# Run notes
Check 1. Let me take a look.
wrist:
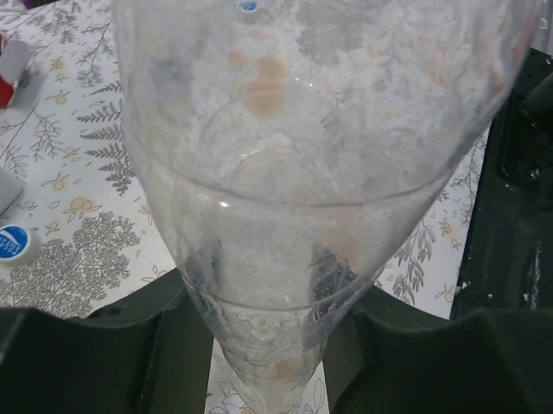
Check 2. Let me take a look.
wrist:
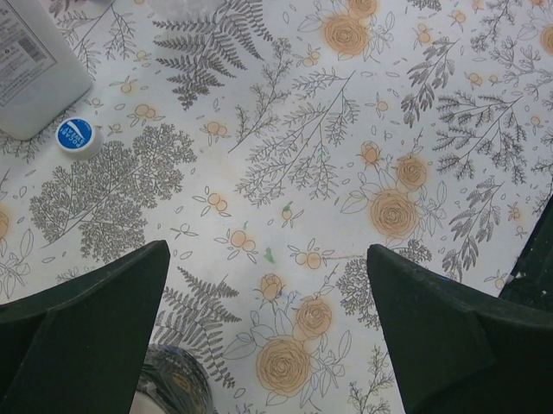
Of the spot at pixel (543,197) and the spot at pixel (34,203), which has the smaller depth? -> spot at pixel (34,203)
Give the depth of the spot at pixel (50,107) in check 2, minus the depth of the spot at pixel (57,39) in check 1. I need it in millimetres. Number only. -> -83
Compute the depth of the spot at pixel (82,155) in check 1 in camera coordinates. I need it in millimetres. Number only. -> 295
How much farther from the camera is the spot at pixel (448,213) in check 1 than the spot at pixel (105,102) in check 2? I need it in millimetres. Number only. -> 47
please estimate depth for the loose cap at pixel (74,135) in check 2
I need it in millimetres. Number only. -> 251
